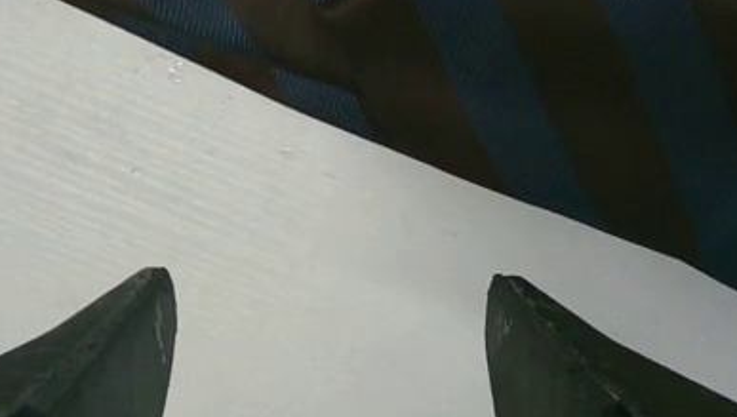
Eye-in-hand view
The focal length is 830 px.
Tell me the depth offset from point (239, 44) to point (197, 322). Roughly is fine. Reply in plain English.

Close to 7 centimeters.

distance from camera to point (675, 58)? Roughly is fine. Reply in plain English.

The depth is 20 centimeters.

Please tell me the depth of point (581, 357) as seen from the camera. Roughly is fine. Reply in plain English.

10 centimeters or so.

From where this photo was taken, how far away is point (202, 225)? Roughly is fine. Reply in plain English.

It's about 27 centimeters away.

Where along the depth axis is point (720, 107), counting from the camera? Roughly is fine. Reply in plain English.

Point (720, 107) sits about 20 centimeters away.

